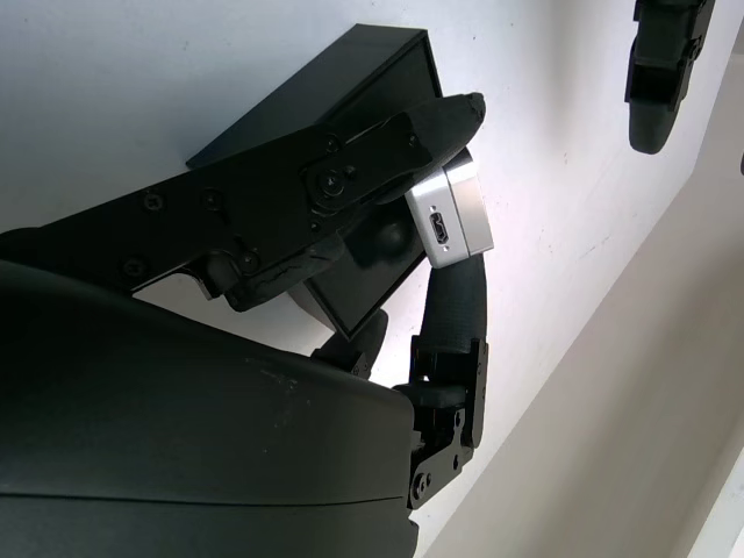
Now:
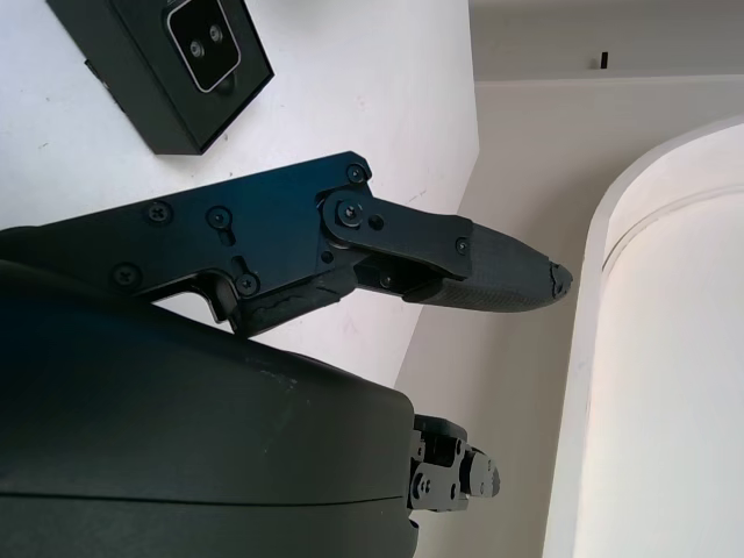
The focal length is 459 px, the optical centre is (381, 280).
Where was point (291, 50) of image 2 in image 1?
[495, 123]
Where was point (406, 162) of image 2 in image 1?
[597, 211]
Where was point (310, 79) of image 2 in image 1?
[510, 151]
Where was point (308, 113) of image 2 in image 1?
[496, 192]
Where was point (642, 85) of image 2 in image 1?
out of view
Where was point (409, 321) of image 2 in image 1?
[546, 371]
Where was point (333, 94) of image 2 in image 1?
[532, 161]
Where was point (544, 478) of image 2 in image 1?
out of view
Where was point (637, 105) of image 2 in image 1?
out of view
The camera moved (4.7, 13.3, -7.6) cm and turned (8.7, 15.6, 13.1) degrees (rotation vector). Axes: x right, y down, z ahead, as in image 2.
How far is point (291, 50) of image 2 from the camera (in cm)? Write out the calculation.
Same point in image 1: (495, 123)
Lens distortion: small
With the camera's turn undone = (495, 123) rotated by (-8.7, -15.6, -13.1) degrees = (338, 193)
Shift in y = 193 − 50 = 143 px
Pixels from centre = 193 − 280 = -87 px
Depth = (focal length × move down − pixels from centre × move ahead) / shift = (459 × 13.3 − (-87) × (-7.6)) / 143 = (6104.7 − 661.2) / 143 = 5443.5 / 143 = 38.1 cm
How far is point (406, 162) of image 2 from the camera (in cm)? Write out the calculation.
Same point in image 1: (597, 211)
Lens distortion: small
With the camera's turn undone = (597, 211) rotated by (-8.7, -15.6, -13.1) degrees = (446, 255)
Shift in y = 255 − 162 = 93 px
Pixels from centre = 255 − 280 = -25 px
Depth = (focal length × move down − pixels from centre × move ahead) / shift = (459 × 13.3 − (-25) × (-7.6)) / 93 = (6104.7 − 190) / 93 = 5914.7 / 93 = 63.6 cm
